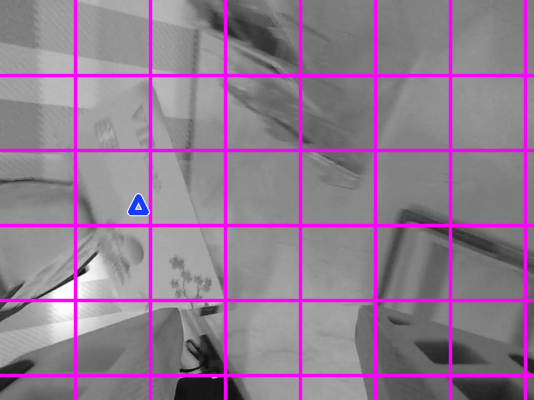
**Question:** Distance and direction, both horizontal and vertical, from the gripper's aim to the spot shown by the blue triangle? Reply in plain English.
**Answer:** The horizontal and vertical correction to target the spot shown by the blue triangle is 5.1 centimeters left and 1.5 centimeters up.

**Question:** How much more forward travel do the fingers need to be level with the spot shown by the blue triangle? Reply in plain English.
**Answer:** Moving straight along its axis, the tool tip reaches the level of the spot shown by the blue triangle after 4.6 centimeters.

